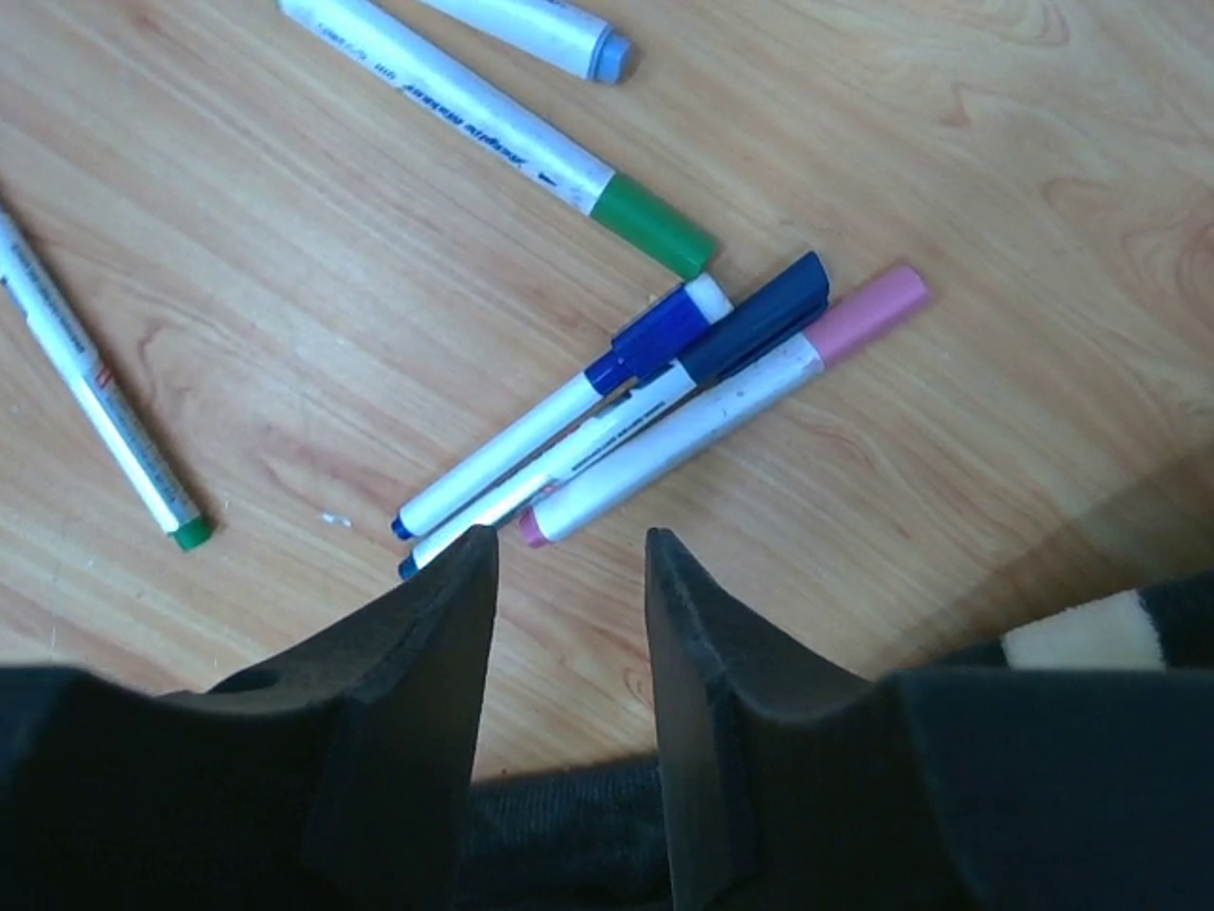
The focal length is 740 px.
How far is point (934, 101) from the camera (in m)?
0.176
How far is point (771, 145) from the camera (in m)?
0.181
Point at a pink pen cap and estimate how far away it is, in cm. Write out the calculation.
Position in the image: (892, 298)
Endpoints: (816, 348), (922, 277)
Span in pixels = sqrt((922 - 816)**2 + (348 - 277)**2) = 128 px
Real span ~ 3.0 cm
Distance from the camera = focal length * real span / span in pixels = 740 * 3.0 / 128 = 17.3 cm
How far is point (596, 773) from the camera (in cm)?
23.2
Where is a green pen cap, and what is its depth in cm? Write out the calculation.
Position in the image: (626, 209)
Endpoints: (604, 193), (706, 262)
Span in pixels = sqrt((706 - 604)**2 + (262 - 193)**2) = 123 px
Real span ~ 3.0 cm
Distance from the camera = focal length * real span / span in pixels = 740 * 3.0 / 123 = 18.0 cm
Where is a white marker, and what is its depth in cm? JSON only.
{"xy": [558, 33], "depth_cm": 16.5}
